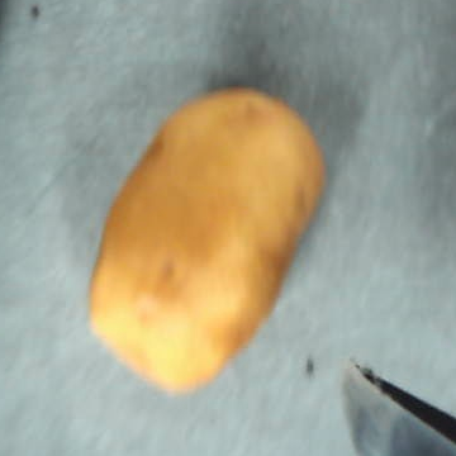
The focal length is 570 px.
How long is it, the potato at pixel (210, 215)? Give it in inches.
4 inches
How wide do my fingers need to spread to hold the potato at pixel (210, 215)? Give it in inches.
2 inches
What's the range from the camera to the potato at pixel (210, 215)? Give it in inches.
6 inches
